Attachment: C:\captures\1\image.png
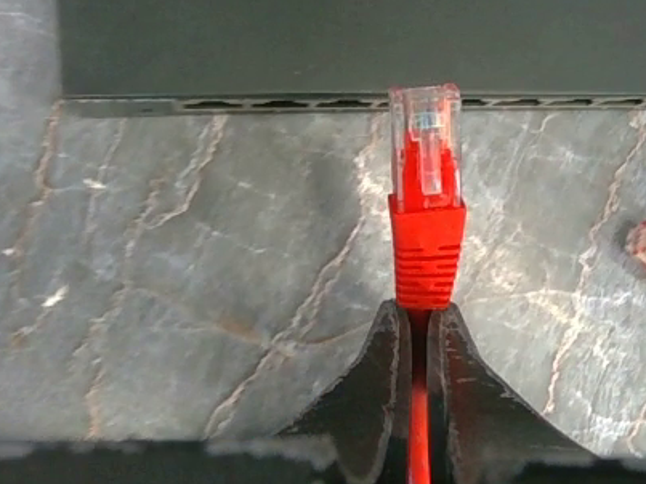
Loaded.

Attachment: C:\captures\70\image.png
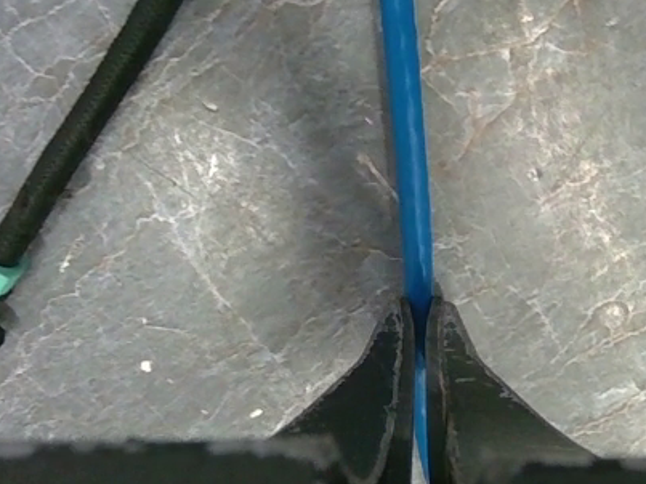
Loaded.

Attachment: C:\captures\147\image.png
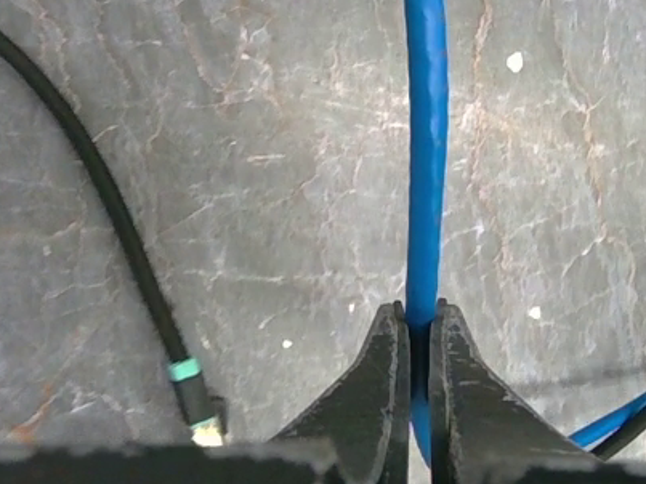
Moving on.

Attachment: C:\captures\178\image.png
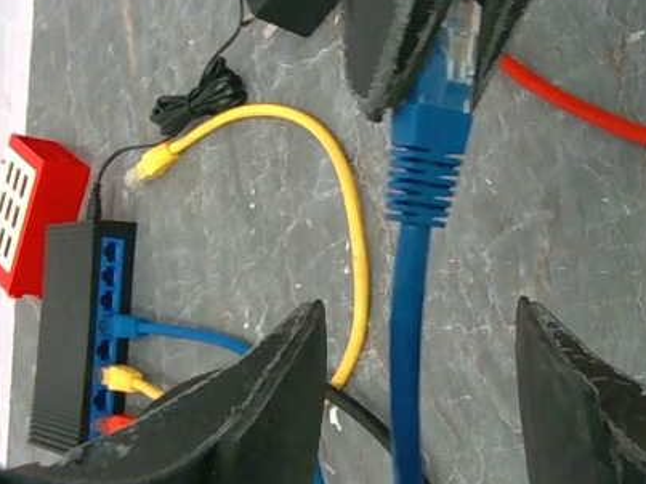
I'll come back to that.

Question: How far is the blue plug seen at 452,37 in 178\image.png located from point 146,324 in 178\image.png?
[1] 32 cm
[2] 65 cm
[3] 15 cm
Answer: 1

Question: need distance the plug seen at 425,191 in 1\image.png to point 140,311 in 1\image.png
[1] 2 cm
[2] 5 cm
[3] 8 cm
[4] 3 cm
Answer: 3

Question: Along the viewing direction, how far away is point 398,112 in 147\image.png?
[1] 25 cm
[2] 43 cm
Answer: 1

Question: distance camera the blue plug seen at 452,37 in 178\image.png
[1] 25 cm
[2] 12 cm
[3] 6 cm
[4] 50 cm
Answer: 2

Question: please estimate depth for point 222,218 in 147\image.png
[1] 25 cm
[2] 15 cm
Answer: 1

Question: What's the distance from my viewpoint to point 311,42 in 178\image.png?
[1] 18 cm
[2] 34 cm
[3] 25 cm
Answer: 2

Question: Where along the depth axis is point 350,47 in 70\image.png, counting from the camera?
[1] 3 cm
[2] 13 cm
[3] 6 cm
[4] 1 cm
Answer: 2

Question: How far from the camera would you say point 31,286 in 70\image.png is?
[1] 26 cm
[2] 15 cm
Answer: 2

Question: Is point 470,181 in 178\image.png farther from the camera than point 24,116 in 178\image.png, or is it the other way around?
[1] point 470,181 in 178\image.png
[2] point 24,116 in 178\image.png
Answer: 2

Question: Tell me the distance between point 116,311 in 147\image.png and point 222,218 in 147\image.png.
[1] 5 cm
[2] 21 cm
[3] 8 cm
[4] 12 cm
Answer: 1

